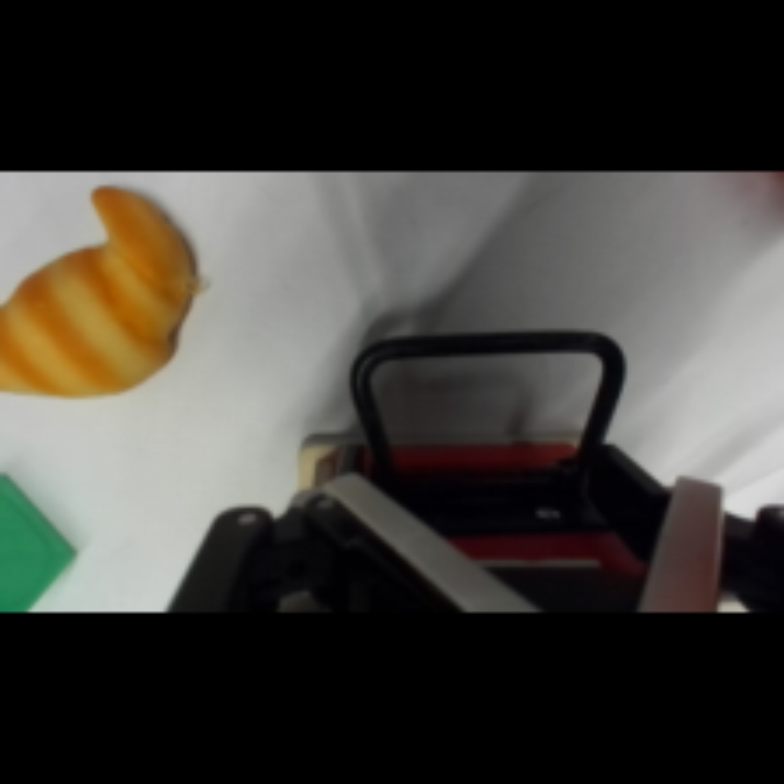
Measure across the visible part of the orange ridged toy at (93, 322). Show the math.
True span ≈ 9.0 cm
Edge pixels: (35, 394), (174, 223)
Span in pixels = sqrt((174 - 35)^2 + (394 - 223)^2) = 220 px
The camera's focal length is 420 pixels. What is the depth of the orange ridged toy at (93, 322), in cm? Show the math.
Distance = focal length * true span / span in pixels = 420 * 9.0 / 220 = 17.2 cm
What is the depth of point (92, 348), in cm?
16.6
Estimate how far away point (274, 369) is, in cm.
19.9
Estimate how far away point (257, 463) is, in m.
0.216
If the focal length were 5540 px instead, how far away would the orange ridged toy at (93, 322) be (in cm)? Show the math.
Distance = focal length * true span / span in pixels = 5540 * 9.0 / 220 = 226.6 cm
